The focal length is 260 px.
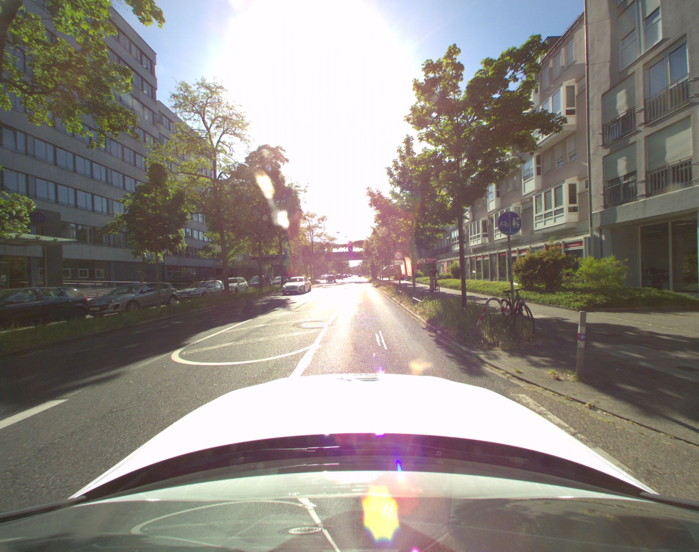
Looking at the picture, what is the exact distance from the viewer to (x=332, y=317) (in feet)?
31.1

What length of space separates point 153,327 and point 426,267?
40.7m

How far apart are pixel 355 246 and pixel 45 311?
52.5 m

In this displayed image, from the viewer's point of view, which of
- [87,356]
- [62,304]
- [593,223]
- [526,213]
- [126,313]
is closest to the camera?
[87,356]

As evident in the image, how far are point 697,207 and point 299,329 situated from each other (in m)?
13.7

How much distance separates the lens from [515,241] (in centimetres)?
2143

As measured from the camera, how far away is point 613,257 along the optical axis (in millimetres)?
12424

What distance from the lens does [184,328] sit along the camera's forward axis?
8585 millimetres

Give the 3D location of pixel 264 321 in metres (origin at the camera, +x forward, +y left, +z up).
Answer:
(8.88, 3.05, -1.58)

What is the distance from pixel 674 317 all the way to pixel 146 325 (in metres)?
16.5

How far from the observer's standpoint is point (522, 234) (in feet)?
67.3

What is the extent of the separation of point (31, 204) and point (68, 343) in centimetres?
1443

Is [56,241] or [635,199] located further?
[56,241]

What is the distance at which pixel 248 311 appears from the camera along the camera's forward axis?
1223 cm

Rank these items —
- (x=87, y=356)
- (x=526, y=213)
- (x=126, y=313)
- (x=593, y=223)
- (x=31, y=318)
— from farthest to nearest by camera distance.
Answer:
(x=526, y=213) > (x=593, y=223) > (x=126, y=313) > (x=31, y=318) > (x=87, y=356)

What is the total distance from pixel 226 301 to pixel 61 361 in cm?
1069

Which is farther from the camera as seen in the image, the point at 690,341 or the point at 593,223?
the point at 593,223

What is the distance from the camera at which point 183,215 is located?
42.1ft

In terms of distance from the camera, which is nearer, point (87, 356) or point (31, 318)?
point (87, 356)

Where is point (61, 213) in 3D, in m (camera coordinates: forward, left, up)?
(26.78, 29.97, 6.16)

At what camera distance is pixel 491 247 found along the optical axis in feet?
82.7

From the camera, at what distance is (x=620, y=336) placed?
5.40m

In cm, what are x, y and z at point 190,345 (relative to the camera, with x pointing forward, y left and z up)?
(612, 384, -163)
